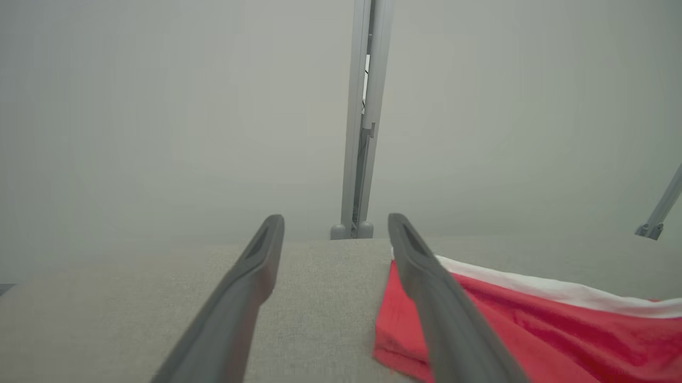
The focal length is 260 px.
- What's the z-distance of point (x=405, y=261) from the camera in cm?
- About 8.4 centimetres
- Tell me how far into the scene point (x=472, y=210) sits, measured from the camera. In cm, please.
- About 69.0 centimetres
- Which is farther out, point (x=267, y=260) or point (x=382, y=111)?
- Point (x=382, y=111)
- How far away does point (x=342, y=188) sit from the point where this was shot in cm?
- About 61.3 centimetres
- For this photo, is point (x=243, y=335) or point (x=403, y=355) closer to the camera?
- Point (x=243, y=335)
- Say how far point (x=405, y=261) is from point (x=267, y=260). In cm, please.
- About 4.3 centimetres
